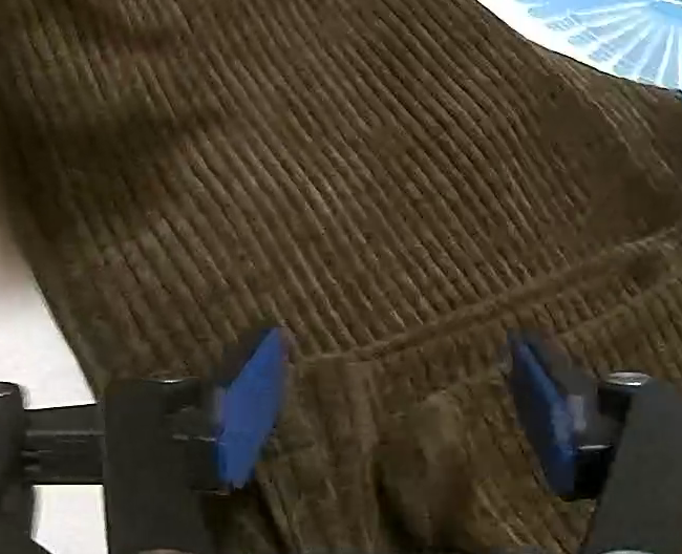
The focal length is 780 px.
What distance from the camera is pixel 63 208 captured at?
0.240m

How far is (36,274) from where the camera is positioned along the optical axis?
9.25 inches

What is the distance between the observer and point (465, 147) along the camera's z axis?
0.922ft

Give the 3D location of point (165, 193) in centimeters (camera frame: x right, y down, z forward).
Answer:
(-5.7, -2.6, 24.7)

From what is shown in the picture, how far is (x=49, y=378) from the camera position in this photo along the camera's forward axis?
0.721 ft

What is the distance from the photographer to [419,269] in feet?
0.822

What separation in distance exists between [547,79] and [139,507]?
274 millimetres

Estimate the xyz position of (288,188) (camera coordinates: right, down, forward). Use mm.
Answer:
(-18, -29, 258)

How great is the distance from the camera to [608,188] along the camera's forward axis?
28.1 cm

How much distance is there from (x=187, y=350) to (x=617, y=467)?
6.40 inches

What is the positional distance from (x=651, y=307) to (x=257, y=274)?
0.129 metres

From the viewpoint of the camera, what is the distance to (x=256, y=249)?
24.2cm

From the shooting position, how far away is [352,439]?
8.09 inches

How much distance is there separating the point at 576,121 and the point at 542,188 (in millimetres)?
38

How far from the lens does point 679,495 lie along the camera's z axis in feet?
0.231

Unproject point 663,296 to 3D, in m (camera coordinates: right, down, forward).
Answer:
(0.108, 0.009, 0.248)

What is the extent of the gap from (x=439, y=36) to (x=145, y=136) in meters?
0.130

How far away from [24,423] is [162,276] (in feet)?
0.480
